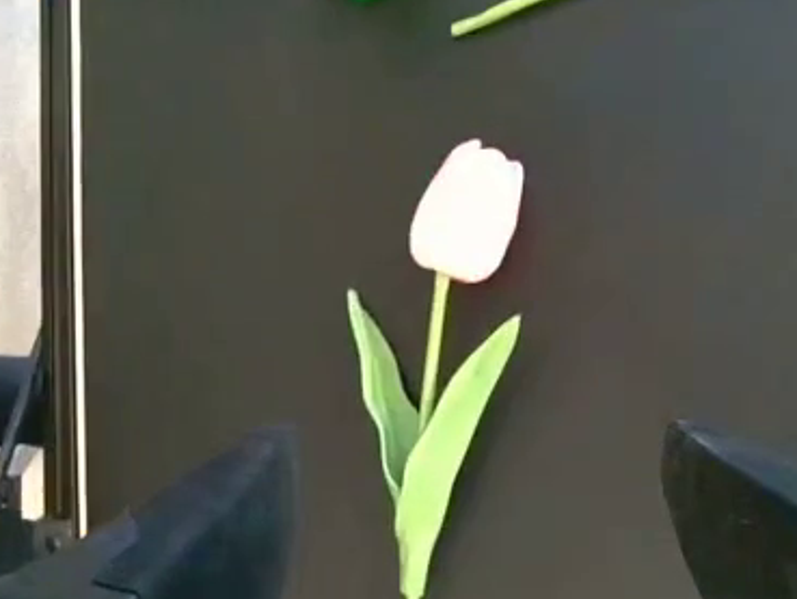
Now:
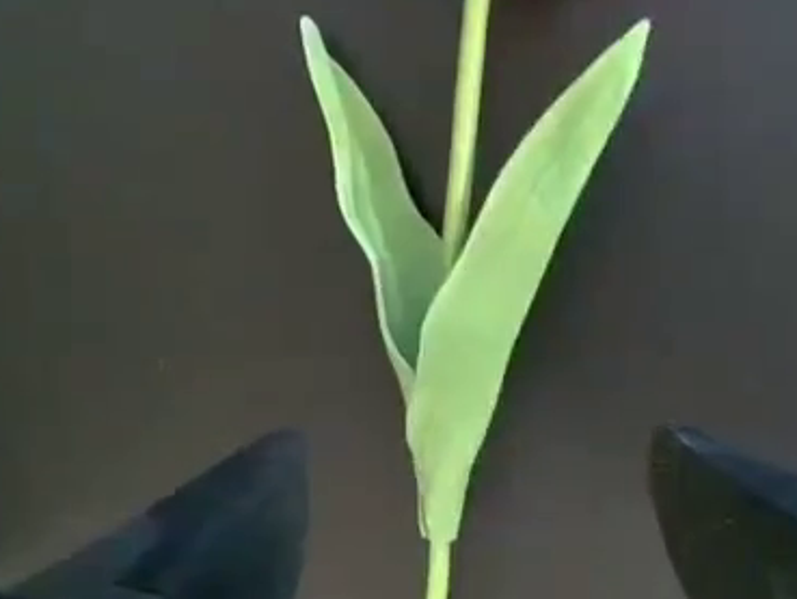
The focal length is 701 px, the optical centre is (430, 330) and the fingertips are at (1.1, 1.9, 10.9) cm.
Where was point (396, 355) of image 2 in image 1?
[389, 479]
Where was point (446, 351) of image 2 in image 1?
[418, 477]
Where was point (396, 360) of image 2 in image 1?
[389, 481]
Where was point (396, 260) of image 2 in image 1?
[392, 423]
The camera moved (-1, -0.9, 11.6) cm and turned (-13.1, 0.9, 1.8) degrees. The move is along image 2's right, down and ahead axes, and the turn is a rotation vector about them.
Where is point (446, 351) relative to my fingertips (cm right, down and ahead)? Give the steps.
In image 1: (418, 477)
Lens distortion: small
Without the rotation = (418, 477) rotated by (13.1, -0.9, -1.8) degrees = (409, 315)
Disparity in x = 409 - 446 = -37 px
Pixels from centre = 409 - 430 = -21 px
Depth = (focal length * move right - pixels from centre * move ahead) / disparity = (701 * (-1) - (-21) * 11.6) / (-37) = (-701 - (-243.6)) / (-37) = -457.4 / (-37) = 12.4 cm
Right of the camera = (x - centre x) * depth / focal length = (446 - 430) * 12.4 / 701 = 0.3 cm
Down from the camera = (y - centre y) * depth / focal length = (351 - 330) * 12.4 / 701 = 0.4 cm
Offset = (right, down, depth) - fingertips = (0.3, 0.4, 12.4) - (1.1, 1.9, 10.9) = (-0.8, -1.5, 1.5) cm
Between the fingers? no
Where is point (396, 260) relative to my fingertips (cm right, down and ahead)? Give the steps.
In image 1: (392, 423)
Lens distortion: small, but the shift is too small to rely on once the turn is undone
Estimated depth: about 14.1 cm
Right of the camera = (x - centre x) * depth / focal length = (396 - 430) * 14.1 / 701 = -0.7 cm
Down from the camera = (y - centre y) * depth / focal length = (260 - 330) * 14.1 / 701 = -1.4 cm
Offset = (right, down, depth) - fingertips = (-0.7, -1.4, 14.1) - (1.1, 1.9, 10.9) = (-1.8, -3.3, 3.2) cm
Between the fingers? no
